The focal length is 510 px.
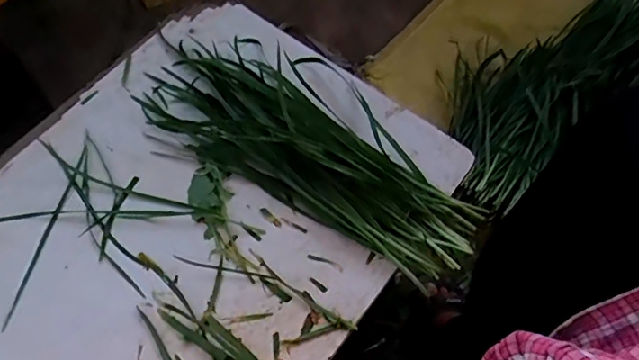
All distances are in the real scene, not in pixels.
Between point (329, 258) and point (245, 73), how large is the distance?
221 millimetres

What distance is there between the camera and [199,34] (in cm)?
59.8

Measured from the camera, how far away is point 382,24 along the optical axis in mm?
942

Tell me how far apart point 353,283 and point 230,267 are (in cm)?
11.7

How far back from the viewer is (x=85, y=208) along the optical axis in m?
0.51

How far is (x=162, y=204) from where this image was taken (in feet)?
1.69

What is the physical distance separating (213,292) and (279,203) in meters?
0.11

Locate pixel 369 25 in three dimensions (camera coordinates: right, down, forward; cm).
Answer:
(9.2, -28.5, 94.7)

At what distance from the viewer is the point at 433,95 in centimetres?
88.3

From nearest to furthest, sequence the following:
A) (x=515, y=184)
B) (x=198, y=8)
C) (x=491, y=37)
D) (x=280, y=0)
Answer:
(x=198, y=8)
(x=515, y=184)
(x=491, y=37)
(x=280, y=0)

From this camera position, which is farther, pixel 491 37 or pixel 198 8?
pixel 491 37

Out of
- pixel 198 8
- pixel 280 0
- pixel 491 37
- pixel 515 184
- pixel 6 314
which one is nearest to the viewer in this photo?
pixel 6 314

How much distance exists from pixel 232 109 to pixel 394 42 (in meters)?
0.47

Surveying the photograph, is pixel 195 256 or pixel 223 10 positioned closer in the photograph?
pixel 195 256

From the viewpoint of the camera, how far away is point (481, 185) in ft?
2.51

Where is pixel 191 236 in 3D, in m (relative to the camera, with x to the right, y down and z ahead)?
(-0.125, 0.055, 0.498)

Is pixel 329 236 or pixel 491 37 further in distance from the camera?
pixel 491 37

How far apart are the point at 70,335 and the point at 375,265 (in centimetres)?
28.4

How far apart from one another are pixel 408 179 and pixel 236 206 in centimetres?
17.3

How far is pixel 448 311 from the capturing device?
0.67m

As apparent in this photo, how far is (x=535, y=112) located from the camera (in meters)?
0.79

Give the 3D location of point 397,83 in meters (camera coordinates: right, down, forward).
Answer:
(0.136, -0.169, 0.897)

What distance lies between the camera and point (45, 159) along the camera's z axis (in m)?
0.53
